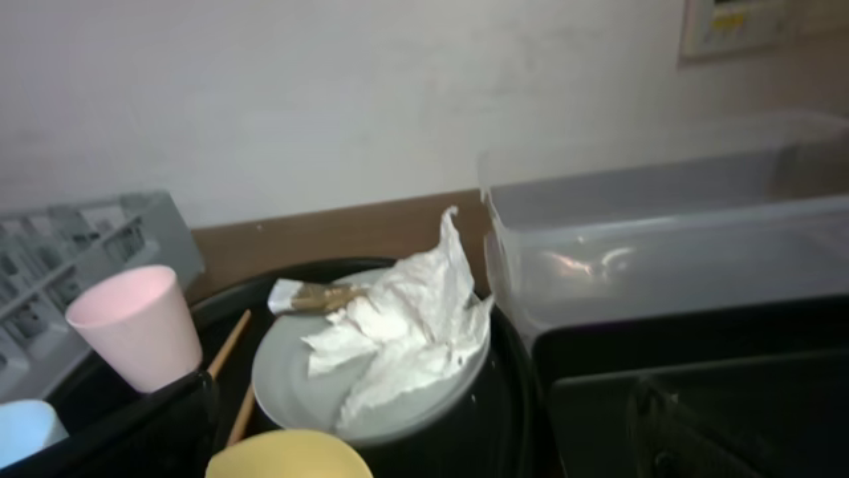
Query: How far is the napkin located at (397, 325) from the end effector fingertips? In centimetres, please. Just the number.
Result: 24.8
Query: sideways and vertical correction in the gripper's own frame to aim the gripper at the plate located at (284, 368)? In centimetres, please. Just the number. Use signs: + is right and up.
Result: (-11.2, -17.1)
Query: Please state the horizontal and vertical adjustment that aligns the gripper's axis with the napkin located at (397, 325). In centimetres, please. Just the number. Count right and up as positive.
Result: (-2.0, -13.2)
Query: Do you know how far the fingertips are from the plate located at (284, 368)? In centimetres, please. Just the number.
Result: 28.7
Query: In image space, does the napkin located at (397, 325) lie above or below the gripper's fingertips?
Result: above
